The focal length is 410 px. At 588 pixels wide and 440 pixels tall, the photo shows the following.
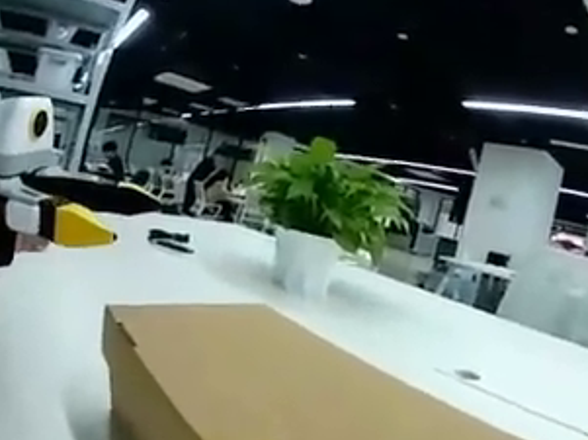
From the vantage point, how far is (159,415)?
198 mm

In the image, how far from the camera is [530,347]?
0.766 metres

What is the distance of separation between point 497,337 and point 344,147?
516.0 centimetres

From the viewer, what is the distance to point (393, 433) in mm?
181

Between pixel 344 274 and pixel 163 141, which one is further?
pixel 163 141

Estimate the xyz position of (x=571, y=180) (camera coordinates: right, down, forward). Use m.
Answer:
(3.879, -0.665, 4.892)

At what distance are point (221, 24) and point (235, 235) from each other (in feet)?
11.000

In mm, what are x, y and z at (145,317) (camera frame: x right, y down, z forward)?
(-111, 67, 282)

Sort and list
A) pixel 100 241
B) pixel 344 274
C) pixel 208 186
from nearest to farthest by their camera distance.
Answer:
1. pixel 100 241
2. pixel 344 274
3. pixel 208 186

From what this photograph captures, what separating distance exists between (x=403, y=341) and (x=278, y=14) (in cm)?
374.2

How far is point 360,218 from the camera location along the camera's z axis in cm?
85.6

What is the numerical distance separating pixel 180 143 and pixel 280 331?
6.019m

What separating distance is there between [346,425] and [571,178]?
614.4cm

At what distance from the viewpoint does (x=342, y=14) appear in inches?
132.06

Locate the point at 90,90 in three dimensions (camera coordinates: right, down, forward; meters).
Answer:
(-1.165, -0.723, 2.021)

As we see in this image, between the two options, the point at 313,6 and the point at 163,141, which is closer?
the point at 313,6

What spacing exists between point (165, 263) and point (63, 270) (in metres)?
0.271

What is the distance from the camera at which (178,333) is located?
268 millimetres

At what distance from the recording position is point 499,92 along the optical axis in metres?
3.731

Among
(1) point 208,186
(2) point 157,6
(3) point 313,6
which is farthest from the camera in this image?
(1) point 208,186

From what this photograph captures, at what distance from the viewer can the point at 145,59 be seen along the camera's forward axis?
5477mm

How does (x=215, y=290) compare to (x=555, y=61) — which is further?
(x=555, y=61)

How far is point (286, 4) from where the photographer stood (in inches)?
135.69
